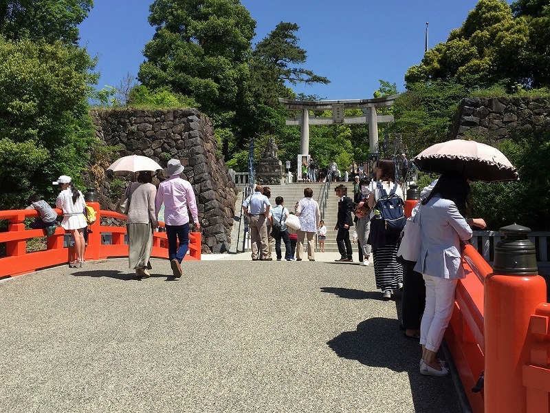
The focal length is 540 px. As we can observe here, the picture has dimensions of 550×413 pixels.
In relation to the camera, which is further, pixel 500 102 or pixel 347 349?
pixel 500 102

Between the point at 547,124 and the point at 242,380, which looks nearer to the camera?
the point at 242,380

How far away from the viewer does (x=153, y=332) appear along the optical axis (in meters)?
5.39

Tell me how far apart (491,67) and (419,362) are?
29226mm

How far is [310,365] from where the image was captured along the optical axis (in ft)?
14.4

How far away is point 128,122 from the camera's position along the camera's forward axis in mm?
20812

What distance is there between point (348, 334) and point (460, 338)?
1.21m

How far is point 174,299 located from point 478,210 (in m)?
8.88

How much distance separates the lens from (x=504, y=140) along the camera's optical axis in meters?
18.1

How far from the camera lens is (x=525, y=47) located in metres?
28.7

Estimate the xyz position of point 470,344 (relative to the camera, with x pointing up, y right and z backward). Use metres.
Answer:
(-1.05, 1.49, -4.14)

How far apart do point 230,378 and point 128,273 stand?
531 cm

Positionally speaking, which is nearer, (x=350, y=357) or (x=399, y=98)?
(x=350, y=357)

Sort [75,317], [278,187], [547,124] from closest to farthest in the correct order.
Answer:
[75,317], [547,124], [278,187]

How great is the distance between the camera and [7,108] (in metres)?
15.0

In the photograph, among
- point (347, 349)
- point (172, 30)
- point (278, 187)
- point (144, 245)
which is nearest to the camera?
point (347, 349)

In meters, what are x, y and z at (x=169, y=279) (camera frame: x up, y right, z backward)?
(-1.11, -1.62, -8.36)

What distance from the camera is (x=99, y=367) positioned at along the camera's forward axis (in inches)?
174

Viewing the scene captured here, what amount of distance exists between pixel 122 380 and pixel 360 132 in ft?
161

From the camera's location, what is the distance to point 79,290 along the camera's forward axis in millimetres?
7480

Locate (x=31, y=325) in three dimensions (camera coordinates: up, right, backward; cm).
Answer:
(-125, -256, -571)

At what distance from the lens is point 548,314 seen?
2.44 m

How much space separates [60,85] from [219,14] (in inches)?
786
